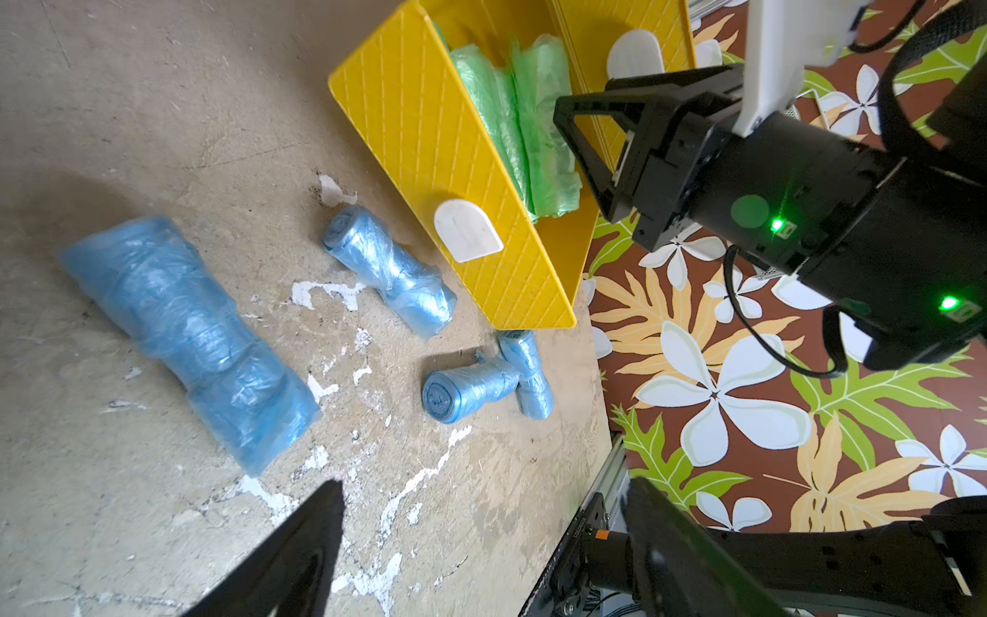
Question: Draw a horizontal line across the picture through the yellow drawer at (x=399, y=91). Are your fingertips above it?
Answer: No

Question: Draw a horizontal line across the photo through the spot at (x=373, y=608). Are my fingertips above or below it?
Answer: Above

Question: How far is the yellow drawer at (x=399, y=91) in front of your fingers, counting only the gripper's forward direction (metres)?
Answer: About 0.123 m

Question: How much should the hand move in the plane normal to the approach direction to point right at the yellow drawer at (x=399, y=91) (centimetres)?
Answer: 4.2 cm to the left, 9.8 cm up

